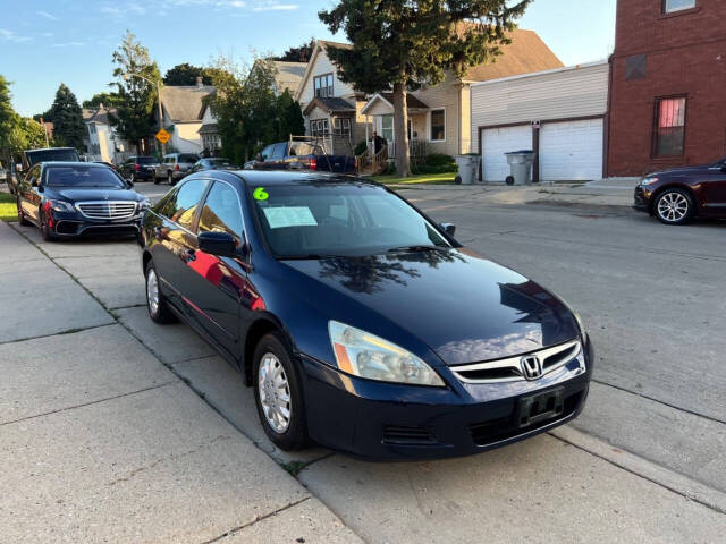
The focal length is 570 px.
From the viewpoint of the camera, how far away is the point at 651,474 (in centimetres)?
301

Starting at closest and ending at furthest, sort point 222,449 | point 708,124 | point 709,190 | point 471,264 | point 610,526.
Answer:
point 610,526, point 222,449, point 471,264, point 709,190, point 708,124

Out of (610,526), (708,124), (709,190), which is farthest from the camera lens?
(708,124)

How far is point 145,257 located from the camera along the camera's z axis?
5.87 meters

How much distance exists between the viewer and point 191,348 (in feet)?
16.1

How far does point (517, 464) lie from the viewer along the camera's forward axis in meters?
3.08

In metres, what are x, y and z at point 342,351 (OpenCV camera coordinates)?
(-0.10, 0.38, 2.75)

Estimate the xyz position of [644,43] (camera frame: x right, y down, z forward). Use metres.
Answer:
(8.94, -7.25, 18.09)

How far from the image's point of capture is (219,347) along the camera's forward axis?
400 cm

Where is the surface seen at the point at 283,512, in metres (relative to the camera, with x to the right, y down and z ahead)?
(-0.38, 1.14, 2.71)

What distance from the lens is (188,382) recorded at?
4195 millimetres

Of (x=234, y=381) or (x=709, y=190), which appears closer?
(x=234, y=381)

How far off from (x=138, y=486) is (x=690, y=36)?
19.6 metres

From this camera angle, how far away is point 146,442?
334 centimetres

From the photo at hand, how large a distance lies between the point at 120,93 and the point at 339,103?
26697mm

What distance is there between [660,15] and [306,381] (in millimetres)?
19292

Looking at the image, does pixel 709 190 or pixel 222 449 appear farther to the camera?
pixel 709 190

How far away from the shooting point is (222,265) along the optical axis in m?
3.91

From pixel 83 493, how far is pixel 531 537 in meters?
2.16

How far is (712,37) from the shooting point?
54.4 feet

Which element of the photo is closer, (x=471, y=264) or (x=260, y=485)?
(x=260, y=485)

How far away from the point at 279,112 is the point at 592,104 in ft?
66.2

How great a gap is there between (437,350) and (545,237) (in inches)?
324
